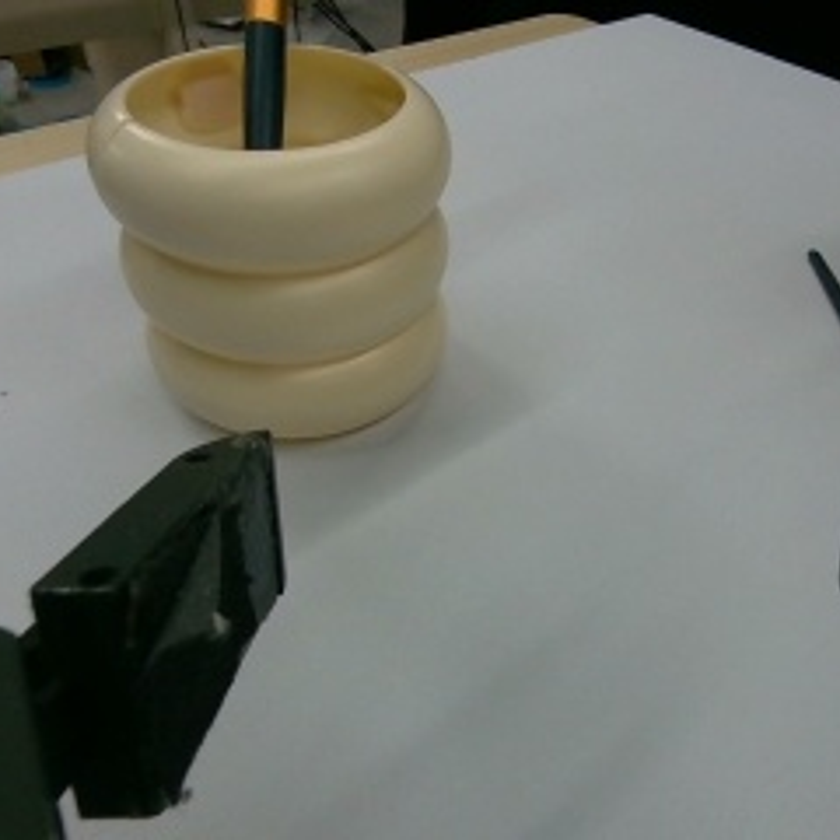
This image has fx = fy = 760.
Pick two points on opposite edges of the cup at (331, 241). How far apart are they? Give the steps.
True span ≈ 9.4 cm
Edges: (120, 241), (446, 241)
Span in pixels = 446 - 120 = 326 px
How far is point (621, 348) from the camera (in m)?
0.305
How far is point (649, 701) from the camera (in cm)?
19.8
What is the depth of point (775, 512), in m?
0.248
